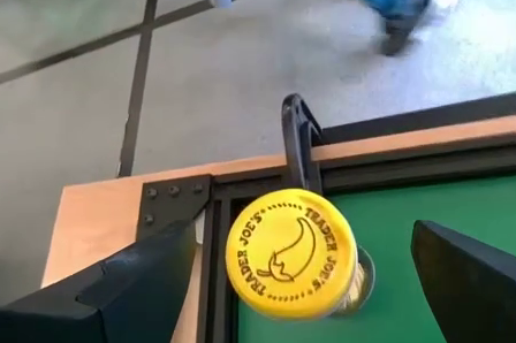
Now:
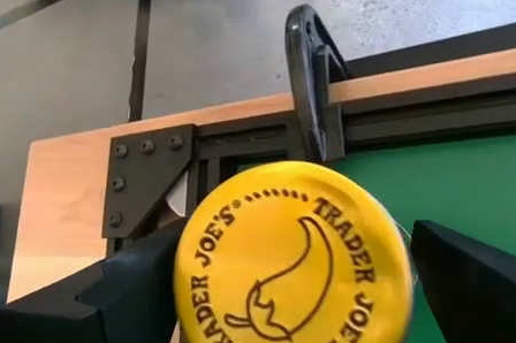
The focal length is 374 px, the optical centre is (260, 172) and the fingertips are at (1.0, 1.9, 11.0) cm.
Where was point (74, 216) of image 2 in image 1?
[101, 247]
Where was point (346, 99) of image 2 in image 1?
[323, 158]
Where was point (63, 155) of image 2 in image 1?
[95, 198]
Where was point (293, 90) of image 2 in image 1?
[286, 151]
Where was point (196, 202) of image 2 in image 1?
[212, 230]
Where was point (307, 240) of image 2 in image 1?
[301, 229]
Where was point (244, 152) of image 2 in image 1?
[249, 195]
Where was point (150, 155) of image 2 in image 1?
[175, 197]
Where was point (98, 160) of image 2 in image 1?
[127, 201]
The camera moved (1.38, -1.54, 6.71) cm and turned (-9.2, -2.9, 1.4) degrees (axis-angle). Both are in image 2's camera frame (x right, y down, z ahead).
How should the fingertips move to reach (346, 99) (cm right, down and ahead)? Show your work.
In image 1: (323, 158)
Lens distortion: small
Without the rotation = (323, 158) rotated by (9.2, 2.9, -1.4) degrees = (343, 95)
Shift in y = 95 − 99 = -4 px, too small to triangulate
Depth ≈ 16.8 cm
Right of the camera = (x − centre x) × depth ÷ focal length = (346 − 260) × 16.8 ÷ 374 = 3.9 cm
Down from the camera = (y − centre y) × depth ÷ focal length = (99 − 172) × 16.8 ÷ 374 = -3.3 cm
Offset = (right, down, depth) − fingertips = (3.9, -3.3, 16.8) − (1.0, 1.9, 11.0) = (2.9, -5.2, 5.8) cm
Would the fingertips close on that exact spot? no
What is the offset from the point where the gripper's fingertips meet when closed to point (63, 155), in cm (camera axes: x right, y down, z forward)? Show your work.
In image 1: (95, 198)
Lens distortion: small
Without the rotation = (95, 198) rotated by (9.2, 2.9, -1.4) degrees = (117, 142)
Shift in x = 117 − 63 = 54 px
Pixels from centre = 117 − 260 = -143 px
Depth = (focal length × move right − pixels from centre × move ahead) ÷ shift = (374 × 1.38 − (-143) × 6.71) ÷ 54 = (516.12 − (-959.53)) ÷ 54 = 1475.65 ÷ 54 = 27.3 cm
Right of the camera = (x − centre x) × depth ÷ focal length = (63 − 260) × 27.3 ÷ 374 = -14.4 cm
Down from the camera = (y − centre y) × depth ÷ focal length = (155 − 172) × 27.3 ÷ 374 = -1.2 cm
Offset = (right, down, depth) − fingertips = (-14.4, -1.2, 27.3) − (1.0, 1.9, 11.0) = (-15.4, -3.1, 16.3) cm
Would the fingertips close on that exact spot? no
